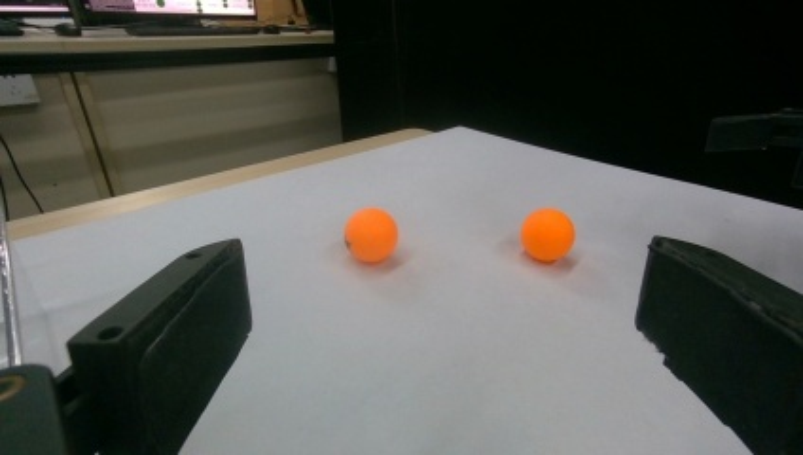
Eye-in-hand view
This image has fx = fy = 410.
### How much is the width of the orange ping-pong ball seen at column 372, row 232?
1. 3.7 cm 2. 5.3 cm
1

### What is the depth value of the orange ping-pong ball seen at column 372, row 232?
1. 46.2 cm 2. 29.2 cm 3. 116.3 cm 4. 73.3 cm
2

